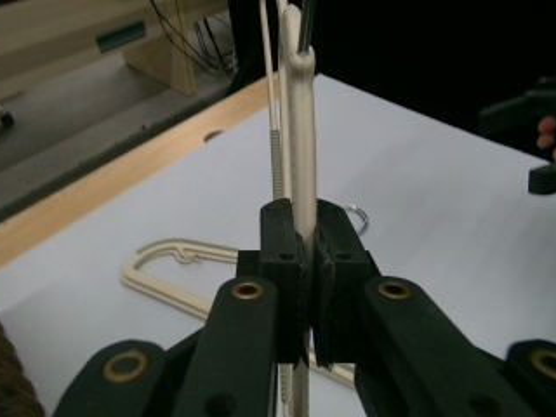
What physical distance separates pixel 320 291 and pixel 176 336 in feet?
1.06

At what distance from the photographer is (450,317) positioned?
0.38 m

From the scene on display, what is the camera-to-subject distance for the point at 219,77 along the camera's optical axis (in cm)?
190.9

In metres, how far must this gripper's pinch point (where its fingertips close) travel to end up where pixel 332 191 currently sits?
0.40

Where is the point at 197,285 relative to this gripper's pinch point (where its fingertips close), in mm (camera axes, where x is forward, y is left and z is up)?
(291, 92, -76)

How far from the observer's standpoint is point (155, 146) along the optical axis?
1.971ft

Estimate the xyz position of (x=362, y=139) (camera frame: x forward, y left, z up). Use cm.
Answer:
(58.0, -12.7, 10.5)

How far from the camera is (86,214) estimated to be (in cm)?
49.9

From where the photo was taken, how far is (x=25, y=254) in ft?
1.41

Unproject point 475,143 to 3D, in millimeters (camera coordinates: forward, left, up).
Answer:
(573, -293, 97)

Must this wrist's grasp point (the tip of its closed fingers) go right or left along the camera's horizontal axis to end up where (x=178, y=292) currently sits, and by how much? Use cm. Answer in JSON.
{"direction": "left", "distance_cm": 11.0}

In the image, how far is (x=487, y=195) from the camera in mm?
498

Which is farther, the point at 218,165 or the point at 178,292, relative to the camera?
the point at 218,165

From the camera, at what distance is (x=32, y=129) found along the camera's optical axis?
1.63 metres

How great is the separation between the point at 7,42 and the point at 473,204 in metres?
1.42

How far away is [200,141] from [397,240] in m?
0.34

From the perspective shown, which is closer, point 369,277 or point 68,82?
point 369,277

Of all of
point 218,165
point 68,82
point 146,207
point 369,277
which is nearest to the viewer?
point 369,277

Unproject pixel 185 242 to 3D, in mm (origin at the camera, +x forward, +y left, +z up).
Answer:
(441, 110, -40)

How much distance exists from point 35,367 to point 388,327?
1.296 feet

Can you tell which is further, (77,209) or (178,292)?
(77,209)

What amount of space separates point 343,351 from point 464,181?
0.50 meters

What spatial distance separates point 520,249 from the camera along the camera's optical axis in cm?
43.8

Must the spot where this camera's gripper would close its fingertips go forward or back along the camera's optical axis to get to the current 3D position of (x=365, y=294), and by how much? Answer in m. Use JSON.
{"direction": "back", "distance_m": 0.043}

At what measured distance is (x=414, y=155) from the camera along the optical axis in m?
0.56

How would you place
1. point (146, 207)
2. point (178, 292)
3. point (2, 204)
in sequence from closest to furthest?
1. point (178, 292)
2. point (146, 207)
3. point (2, 204)

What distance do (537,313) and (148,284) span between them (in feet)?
1.30
